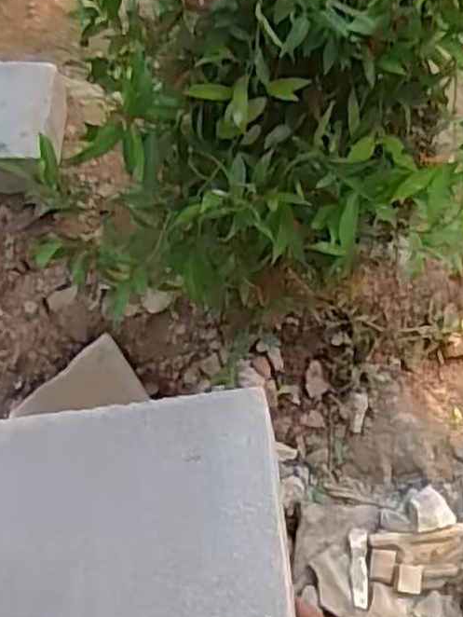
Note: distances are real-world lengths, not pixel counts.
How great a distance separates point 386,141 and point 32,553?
0.44 meters

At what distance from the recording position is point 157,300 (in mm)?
1208

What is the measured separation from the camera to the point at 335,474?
1311 millimetres

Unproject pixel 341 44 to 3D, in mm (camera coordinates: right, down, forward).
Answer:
(81, -195, 530)

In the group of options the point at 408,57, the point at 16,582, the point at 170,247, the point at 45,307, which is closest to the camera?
the point at 16,582

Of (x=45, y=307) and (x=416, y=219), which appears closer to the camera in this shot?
(x=416, y=219)

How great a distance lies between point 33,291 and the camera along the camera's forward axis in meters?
1.26

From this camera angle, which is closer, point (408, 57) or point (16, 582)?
point (16, 582)

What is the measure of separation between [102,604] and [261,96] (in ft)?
1.37

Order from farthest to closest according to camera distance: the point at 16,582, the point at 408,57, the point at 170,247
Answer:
the point at 170,247 > the point at 408,57 > the point at 16,582

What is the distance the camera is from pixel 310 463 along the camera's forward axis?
4.292 feet

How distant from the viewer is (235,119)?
0.58 meters

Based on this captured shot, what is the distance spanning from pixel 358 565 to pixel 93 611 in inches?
38.50

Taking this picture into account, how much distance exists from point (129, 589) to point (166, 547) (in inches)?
1.12

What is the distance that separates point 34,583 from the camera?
411 mm

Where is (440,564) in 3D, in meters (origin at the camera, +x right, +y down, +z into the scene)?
(0.367, 0.447, 1.290)

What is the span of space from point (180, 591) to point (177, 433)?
8.7cm

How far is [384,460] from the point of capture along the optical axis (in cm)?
131.8

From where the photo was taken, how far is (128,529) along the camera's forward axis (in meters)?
0.42

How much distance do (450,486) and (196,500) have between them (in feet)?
3.32

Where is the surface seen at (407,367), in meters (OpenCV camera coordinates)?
(0.320, 0.106, 1.318)

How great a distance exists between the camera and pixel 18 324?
1.26 meters

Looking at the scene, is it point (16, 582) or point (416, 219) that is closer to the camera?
point (16, 582)
